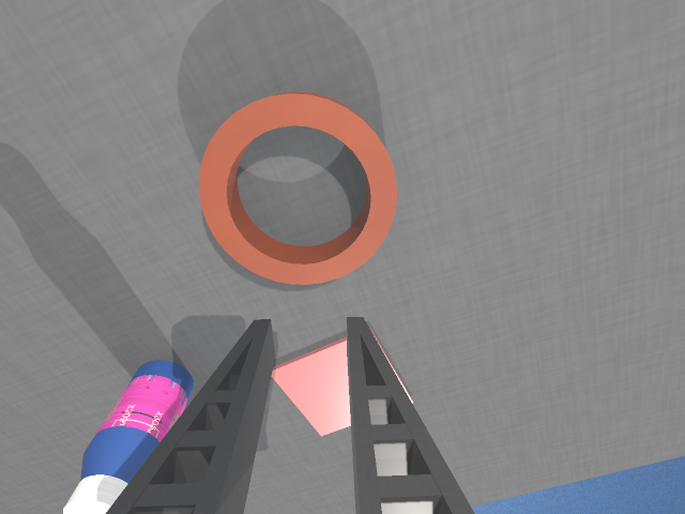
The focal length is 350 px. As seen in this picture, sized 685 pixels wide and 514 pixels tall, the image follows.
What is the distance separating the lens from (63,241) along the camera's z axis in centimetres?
21.5

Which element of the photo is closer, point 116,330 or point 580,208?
point 580,208

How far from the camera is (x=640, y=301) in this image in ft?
0.831

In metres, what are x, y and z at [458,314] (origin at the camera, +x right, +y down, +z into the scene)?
(0.085, 0.042, 0.253)

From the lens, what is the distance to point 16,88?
0.176 metres

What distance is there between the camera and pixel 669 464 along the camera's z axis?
1.572 meters

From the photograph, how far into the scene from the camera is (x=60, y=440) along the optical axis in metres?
0.301

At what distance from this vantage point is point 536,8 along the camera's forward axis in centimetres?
16.8

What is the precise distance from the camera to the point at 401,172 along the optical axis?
0.203 meters

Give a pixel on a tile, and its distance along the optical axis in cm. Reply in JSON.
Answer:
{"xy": [321, 386], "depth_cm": 27.6}

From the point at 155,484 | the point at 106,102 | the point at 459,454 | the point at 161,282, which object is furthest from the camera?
the point at 459,454

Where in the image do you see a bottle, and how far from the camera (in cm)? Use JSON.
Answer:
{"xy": [130, 434], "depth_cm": 21.0}

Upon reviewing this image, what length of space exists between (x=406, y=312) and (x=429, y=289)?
24mm

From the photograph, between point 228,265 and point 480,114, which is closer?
point 480,114

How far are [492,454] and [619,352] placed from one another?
0.148 metres

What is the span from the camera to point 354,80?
0.180 m

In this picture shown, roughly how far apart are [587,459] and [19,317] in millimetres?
502

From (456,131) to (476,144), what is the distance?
0.048ft

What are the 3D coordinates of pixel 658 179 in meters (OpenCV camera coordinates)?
(0.192, -0.047, 0.211)
